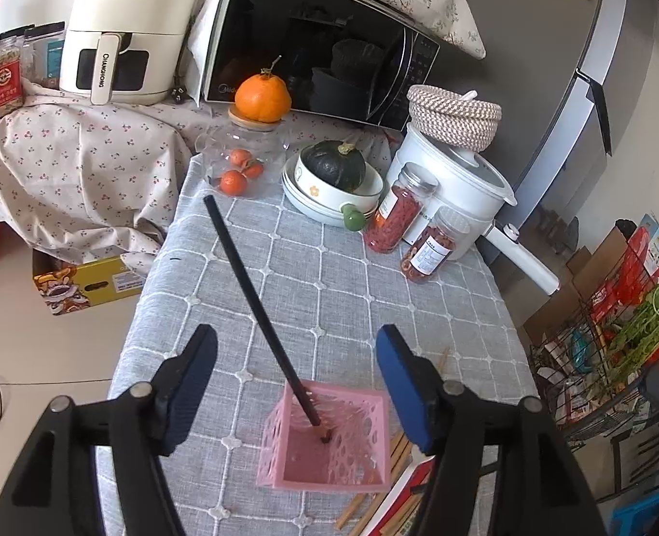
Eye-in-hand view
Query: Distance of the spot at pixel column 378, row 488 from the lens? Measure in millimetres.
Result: 148 millimetres
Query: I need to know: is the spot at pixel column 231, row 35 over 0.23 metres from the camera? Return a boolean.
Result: true
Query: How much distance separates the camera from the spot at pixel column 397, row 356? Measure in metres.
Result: 0.097 metres
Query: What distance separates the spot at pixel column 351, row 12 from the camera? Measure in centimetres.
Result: 36.0 centimetres
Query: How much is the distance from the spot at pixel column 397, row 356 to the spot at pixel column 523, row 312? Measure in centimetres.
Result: 135.6 centimetres
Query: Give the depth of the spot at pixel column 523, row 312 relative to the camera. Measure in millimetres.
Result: 1129 millimetres
